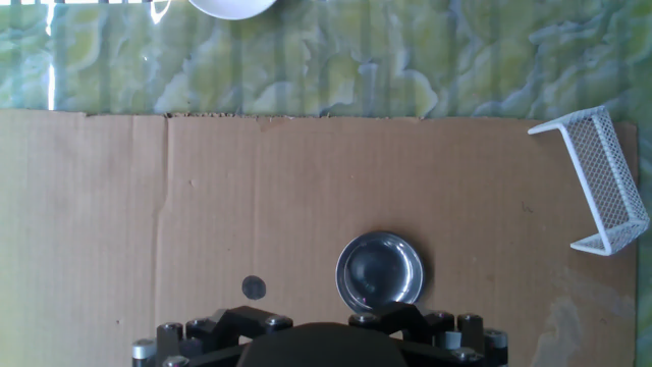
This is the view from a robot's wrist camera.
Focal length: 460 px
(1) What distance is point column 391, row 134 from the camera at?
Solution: Close to 41.0 centimetres.
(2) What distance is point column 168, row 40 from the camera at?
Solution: Close to 41.0 centimetres.
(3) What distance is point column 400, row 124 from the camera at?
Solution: Close to 41.1 centimetres.
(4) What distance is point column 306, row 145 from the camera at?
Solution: Close to 40.7 centimetres.
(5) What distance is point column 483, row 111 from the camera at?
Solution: Close to 41.8 centimetres.
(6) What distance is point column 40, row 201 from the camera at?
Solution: Close to 40.2 centimetres.
